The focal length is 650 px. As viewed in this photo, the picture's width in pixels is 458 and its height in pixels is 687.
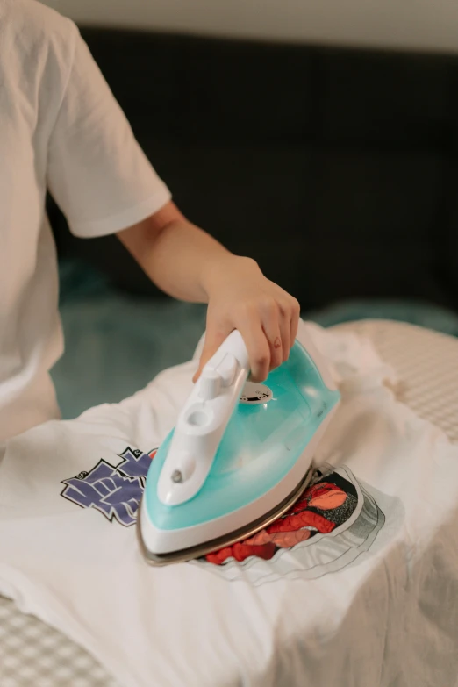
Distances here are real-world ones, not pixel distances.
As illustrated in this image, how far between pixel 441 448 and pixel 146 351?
1.93ft

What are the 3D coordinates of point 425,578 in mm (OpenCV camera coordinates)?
(151, 182, 500)

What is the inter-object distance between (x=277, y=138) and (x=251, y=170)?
8 centimetres

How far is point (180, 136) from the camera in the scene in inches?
45.6

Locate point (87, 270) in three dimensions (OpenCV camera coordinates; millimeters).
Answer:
(-263, -135, 1200)

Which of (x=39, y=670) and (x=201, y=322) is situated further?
(x=201, y=322)

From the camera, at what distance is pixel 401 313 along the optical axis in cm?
128

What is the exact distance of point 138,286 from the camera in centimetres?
122

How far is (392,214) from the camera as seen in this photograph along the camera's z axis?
1283 mm

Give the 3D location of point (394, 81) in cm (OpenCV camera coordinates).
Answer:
(31, -49, 120)

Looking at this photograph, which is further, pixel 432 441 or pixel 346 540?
pixel 432 441

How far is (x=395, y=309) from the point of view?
128 cm

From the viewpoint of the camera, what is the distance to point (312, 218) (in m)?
1.23

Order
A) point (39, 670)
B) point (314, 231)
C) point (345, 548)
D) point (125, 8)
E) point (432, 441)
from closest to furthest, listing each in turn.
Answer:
point (39, 670), point (345, 548), point (432, 441), point (125, 8), point (314, 231)

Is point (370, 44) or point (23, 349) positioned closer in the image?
point (23, 349)

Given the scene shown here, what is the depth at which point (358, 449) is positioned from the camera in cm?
59

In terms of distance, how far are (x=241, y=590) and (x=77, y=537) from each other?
0.12 metres

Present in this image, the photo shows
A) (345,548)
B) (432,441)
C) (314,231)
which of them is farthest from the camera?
(314,231)

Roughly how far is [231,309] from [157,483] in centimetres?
15

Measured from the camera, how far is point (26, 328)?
64 centimetres

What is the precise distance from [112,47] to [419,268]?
2.39ft

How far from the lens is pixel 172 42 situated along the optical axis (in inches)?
42.8

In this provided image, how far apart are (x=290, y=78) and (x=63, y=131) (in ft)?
2.18
